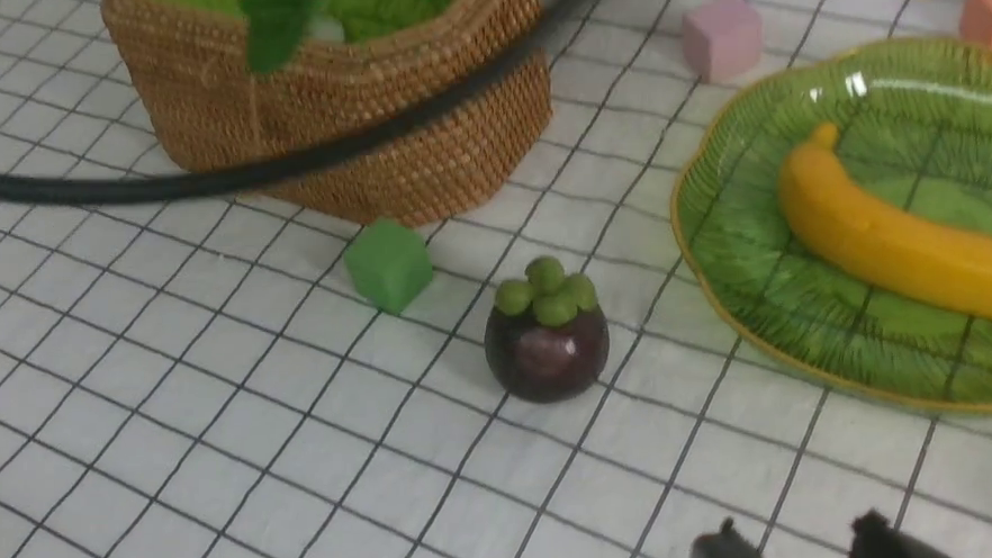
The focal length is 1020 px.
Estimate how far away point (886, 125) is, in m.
0.59
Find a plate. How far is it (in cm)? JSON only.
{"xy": [965, 120], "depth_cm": 57.2}
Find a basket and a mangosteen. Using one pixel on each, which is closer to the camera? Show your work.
Basket: at (235, 117), depth: about 62.9 cm
Mangosteen: at (544, 340), depth: about 49.8 cm
Compare the depths: 49.8 < 62.9
Closer to the camera: mangosteen
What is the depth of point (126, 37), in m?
0.64
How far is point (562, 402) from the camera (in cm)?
53.0
